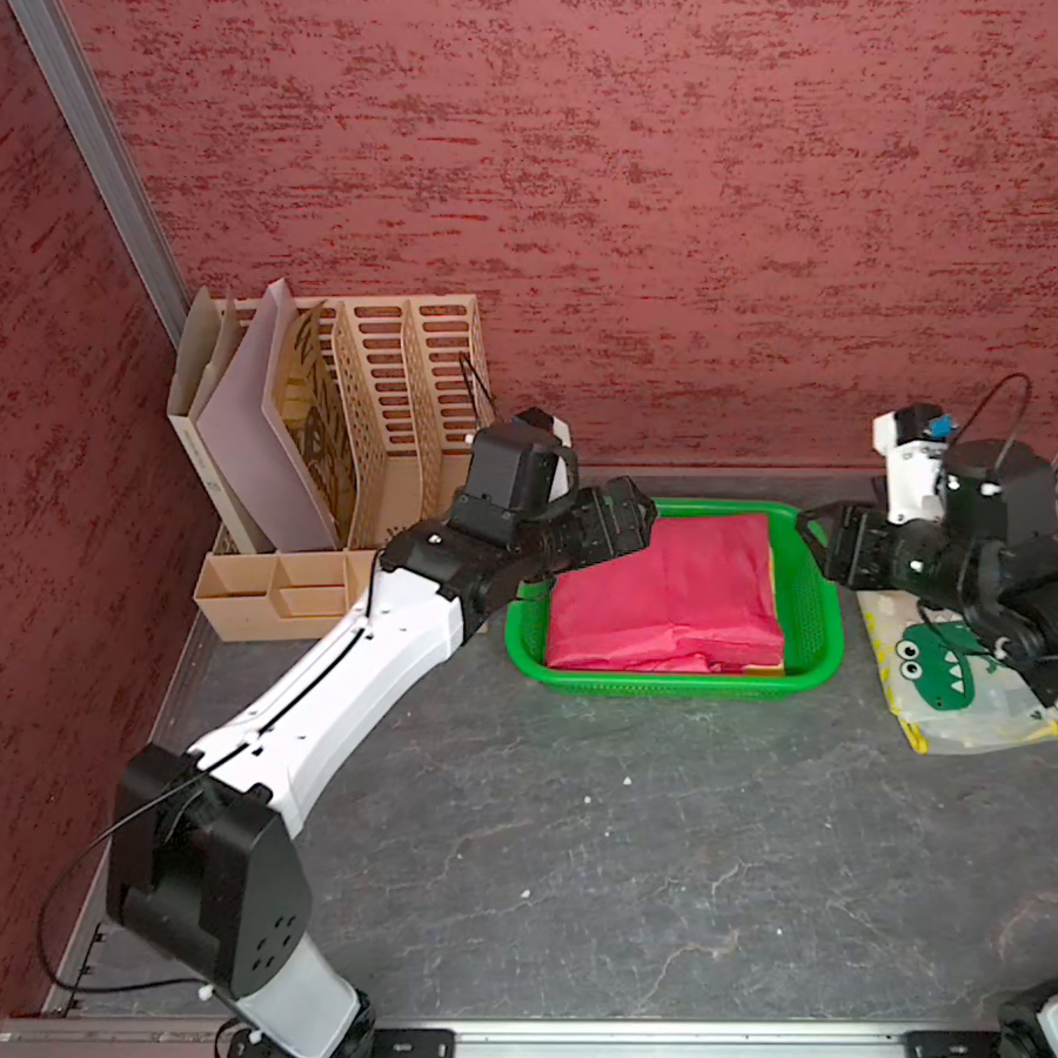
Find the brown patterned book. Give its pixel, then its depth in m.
(313, 407), 1.032 m
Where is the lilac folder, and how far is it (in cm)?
(276, 507), 97.6 cm
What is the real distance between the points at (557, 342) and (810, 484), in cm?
41.3
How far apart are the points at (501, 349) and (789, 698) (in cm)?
56.9
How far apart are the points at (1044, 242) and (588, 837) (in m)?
0.849
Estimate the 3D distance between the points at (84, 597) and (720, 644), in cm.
67.4
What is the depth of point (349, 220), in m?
0.968
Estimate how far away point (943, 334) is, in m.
1.091
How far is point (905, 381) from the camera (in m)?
1.147
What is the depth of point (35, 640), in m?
0.812
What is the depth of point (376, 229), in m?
0.976
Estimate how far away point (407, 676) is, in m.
0.549
